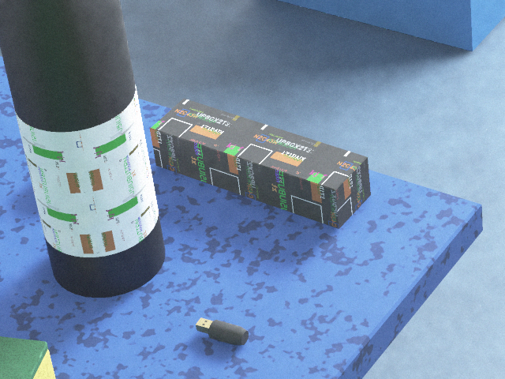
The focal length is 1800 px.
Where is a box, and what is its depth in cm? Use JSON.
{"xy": [262, 163], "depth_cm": 139.7}
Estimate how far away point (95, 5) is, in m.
1.22
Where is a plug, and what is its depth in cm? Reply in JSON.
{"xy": [222, 331], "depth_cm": 129.2}
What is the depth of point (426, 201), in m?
1.40
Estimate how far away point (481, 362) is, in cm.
219.1
